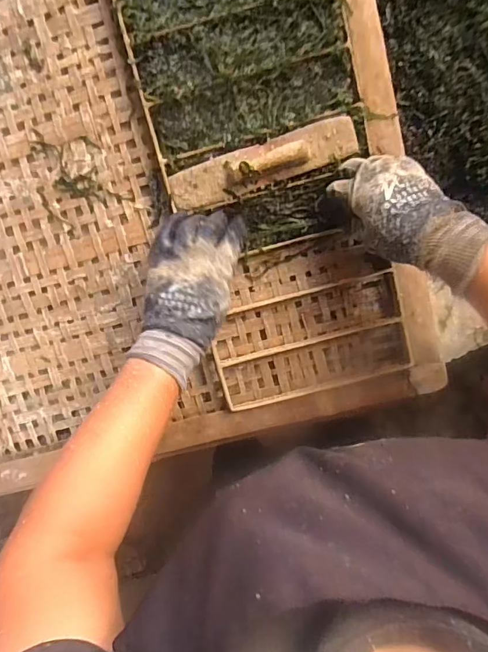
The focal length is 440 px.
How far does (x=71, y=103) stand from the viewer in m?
0.522

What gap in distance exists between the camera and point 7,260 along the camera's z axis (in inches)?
21.26

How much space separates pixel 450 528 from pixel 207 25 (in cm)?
51.8

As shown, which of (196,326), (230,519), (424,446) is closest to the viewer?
(230,519)

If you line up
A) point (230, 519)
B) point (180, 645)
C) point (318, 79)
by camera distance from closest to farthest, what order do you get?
point (180, 645), point (230, 519), point (318, 79)

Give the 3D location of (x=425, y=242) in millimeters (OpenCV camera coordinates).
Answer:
(160, -73, 402)

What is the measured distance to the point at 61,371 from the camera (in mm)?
558

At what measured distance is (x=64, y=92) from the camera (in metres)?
0.521

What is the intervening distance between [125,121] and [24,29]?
146 mm

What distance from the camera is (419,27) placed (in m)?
0.632

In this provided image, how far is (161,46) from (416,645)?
1.833ft

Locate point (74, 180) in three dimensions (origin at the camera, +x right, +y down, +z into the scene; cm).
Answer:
(-20.1, -17.1, 53.0)

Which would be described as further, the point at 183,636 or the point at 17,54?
the point at 17,54

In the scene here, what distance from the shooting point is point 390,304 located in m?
0.550

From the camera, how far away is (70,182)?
530 mm

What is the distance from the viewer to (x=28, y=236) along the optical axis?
1.766 feet

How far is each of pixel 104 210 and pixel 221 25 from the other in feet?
0.762

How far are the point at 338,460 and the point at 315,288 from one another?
0.946ft

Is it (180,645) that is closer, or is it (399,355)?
(180,645)

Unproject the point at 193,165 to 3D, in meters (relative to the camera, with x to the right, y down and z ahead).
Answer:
(-0.057, -0.176, 0.504)

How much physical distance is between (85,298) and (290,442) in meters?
0.809

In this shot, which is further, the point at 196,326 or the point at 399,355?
the point at 399,355

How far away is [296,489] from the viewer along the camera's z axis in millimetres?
269
